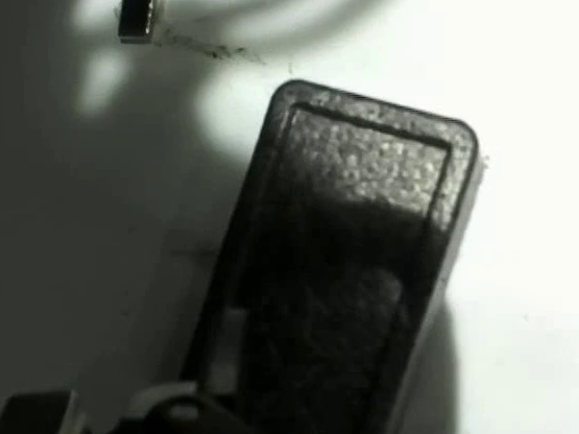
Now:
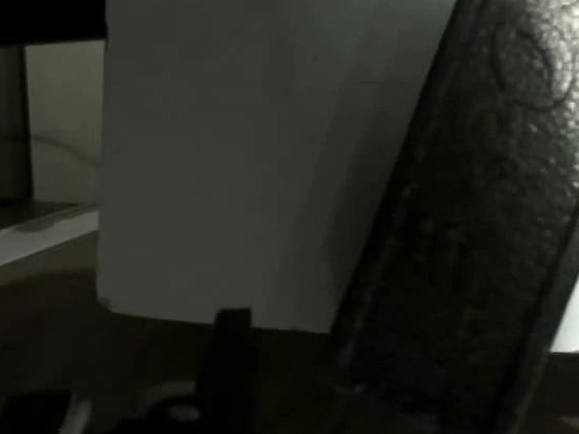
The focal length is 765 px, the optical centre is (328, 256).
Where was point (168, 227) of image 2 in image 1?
out of view
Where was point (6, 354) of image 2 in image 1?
out of view
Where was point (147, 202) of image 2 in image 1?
out of view
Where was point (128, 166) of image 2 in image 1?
out of view
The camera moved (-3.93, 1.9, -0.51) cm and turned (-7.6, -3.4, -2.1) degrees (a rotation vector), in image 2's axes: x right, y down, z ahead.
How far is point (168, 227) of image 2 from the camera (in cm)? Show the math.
In image 1: out of view, so can't triangulate
Depth by eye ≈ 24.0 cm
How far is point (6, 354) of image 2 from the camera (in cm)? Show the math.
In image 1: out of view, so can't triangulate
Depth by eye ≈ 64.0 cm
